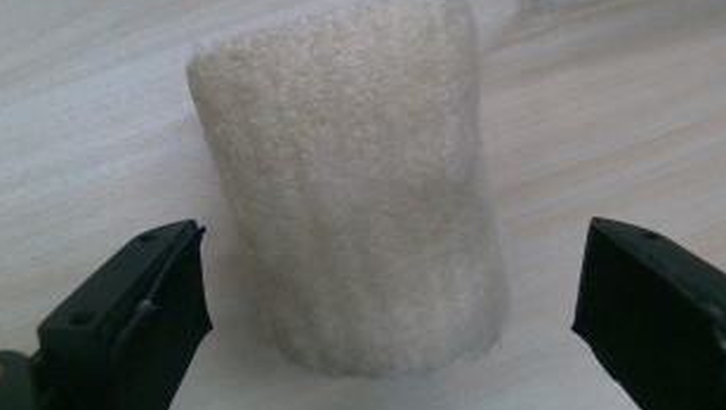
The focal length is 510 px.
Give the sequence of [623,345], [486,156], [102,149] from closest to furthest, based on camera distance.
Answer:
[623,345]
[102,149]
[486,156]

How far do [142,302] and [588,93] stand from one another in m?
0.161

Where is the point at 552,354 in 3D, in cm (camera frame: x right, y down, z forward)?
(6.6, 5.2, 18.0)

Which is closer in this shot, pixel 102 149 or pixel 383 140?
pixel 383 140

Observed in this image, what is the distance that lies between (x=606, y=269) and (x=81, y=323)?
82mm

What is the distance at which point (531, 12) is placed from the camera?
17.2 cm

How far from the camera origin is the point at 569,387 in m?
0.182

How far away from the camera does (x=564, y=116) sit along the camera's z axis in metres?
0.177

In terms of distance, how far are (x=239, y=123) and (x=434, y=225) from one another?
0.141ft

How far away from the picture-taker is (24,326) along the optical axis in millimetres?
140

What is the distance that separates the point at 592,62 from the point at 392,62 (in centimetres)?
11.5

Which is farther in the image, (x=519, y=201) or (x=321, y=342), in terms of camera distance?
(x=519, y=201)

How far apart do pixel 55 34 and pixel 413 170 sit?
0.111 metres

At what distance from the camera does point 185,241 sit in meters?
0.088

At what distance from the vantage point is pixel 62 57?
0.139m

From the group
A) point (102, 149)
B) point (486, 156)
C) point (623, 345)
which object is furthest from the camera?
point (486, 156)

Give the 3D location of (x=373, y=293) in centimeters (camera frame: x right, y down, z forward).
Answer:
(0.2, 1.7, 10.1)

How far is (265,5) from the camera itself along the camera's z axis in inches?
5.98

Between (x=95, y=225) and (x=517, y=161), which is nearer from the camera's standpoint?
(x=95, y=225)

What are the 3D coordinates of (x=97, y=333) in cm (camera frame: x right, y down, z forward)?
(-3.3, 1.6, 6.2)

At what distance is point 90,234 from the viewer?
0.470 ft

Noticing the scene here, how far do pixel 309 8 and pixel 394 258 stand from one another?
3.61 inches

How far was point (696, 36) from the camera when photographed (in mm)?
187
